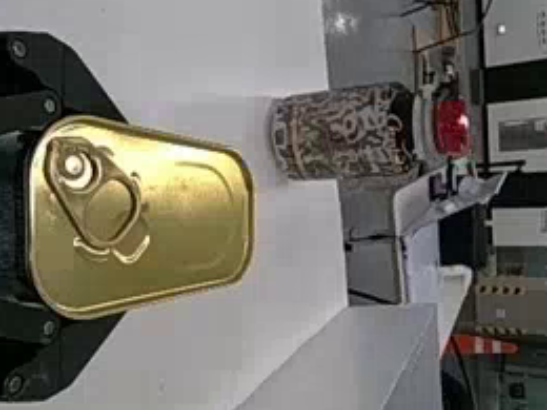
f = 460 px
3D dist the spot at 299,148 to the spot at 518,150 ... 853cm
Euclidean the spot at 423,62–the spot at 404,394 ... 444cm
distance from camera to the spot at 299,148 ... 32cm
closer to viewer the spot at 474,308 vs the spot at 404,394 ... the spot at 404,394
